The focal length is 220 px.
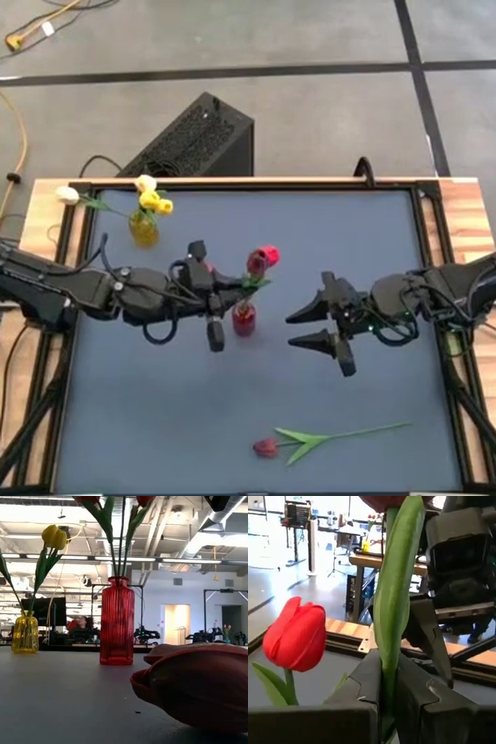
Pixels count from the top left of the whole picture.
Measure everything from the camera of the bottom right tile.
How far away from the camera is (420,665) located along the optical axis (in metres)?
0.611

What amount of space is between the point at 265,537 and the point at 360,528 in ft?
6.576

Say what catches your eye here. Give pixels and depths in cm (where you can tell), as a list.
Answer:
- green tulip stem [393,599]: 8.6 cm
- red tulip [295,634]

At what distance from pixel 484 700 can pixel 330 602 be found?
2640 mm

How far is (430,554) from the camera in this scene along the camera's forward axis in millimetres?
211

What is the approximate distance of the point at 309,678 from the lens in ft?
1.778

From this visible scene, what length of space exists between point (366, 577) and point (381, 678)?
2.053 meters

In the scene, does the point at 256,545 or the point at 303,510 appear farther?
the point at 256,545

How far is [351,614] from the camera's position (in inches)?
104.74

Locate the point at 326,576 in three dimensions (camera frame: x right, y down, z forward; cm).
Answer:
(-82.9, -78.9, 401.5)

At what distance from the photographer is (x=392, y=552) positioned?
87 millimetres

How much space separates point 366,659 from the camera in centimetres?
9.3

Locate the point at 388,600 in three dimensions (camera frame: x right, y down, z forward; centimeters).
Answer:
(0.6, -0.7, 8.6)

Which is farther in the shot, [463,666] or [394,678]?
[463,666]

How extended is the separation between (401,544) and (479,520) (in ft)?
0.500

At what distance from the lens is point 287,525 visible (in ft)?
12.850

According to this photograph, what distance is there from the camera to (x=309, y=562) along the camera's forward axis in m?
3.912
